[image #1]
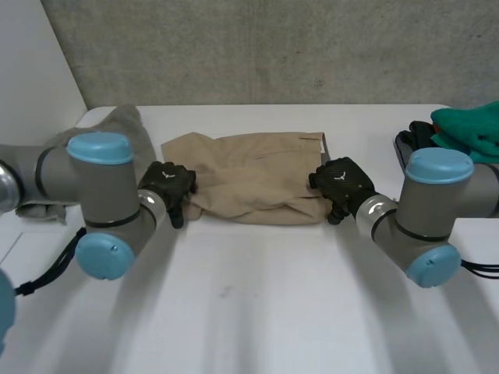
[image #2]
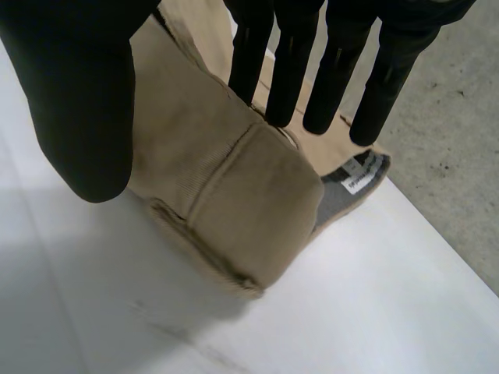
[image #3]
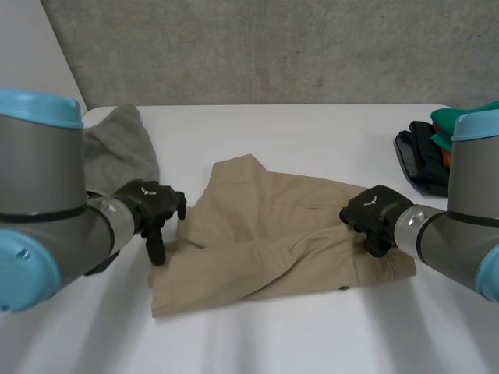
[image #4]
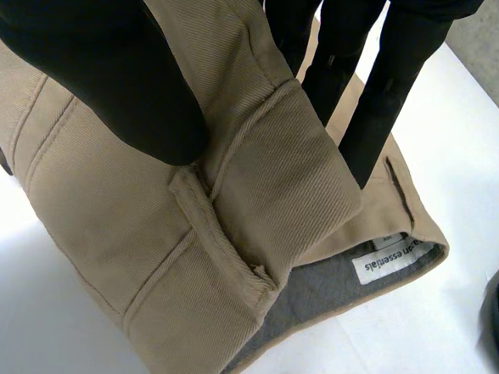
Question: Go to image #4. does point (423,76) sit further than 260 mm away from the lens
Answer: Yes

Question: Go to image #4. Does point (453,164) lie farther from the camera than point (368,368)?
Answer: Yes

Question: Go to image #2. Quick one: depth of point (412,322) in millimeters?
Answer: Maybe 223 mm.

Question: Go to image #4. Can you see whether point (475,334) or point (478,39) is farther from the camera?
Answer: That's point (478,39).

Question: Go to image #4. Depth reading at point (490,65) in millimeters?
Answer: 553 mm or so.

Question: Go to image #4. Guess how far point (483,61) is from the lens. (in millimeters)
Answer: I'd say 558 mm.

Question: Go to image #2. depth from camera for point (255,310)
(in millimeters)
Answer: I'd say 141 mm.

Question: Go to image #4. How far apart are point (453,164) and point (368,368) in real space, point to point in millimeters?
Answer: Roughly 268 mm in a straight line.

